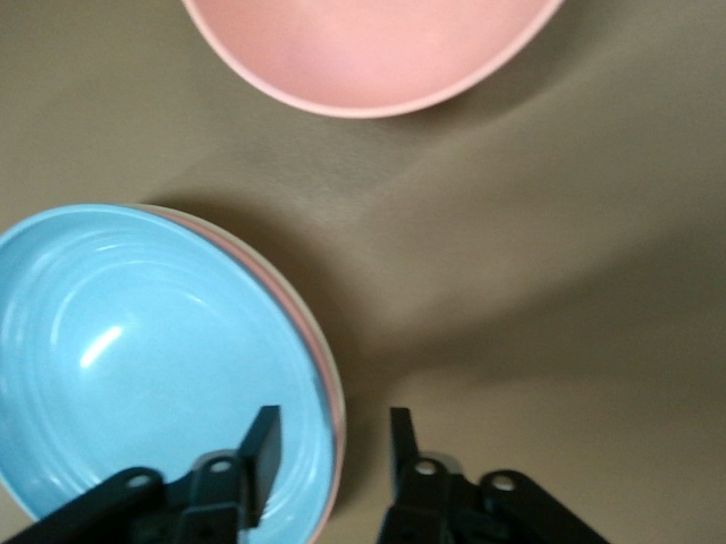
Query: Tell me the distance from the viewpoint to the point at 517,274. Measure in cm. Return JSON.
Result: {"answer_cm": 19.0}
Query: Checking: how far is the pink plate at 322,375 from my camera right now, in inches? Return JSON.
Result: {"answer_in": 7.2}
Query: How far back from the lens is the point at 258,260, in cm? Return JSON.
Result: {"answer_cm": 19.5}
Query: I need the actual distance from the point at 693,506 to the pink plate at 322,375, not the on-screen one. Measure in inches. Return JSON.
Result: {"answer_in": 6.8}
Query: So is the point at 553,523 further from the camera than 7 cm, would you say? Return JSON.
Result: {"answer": true}
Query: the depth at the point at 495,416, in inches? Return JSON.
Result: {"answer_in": 8.1}
